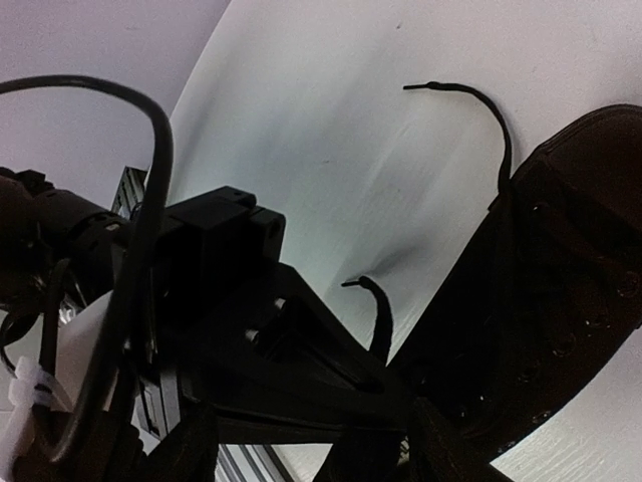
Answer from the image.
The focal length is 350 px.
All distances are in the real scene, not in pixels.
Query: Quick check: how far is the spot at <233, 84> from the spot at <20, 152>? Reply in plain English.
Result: The estimated distance from the spot at <20, 152> to the spot at <233, 84> is 376 mm.
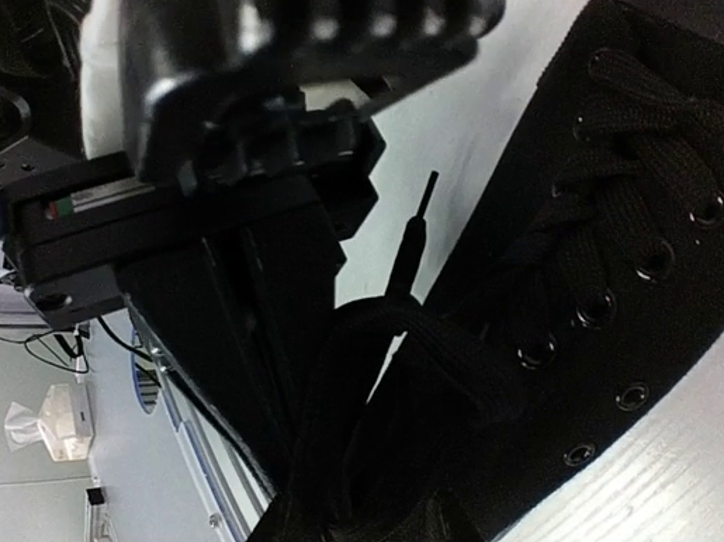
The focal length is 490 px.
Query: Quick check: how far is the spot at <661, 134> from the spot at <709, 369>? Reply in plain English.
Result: The estimated distance from the spot at <709, 369> to the spot at <661, 134> is 72 mm.
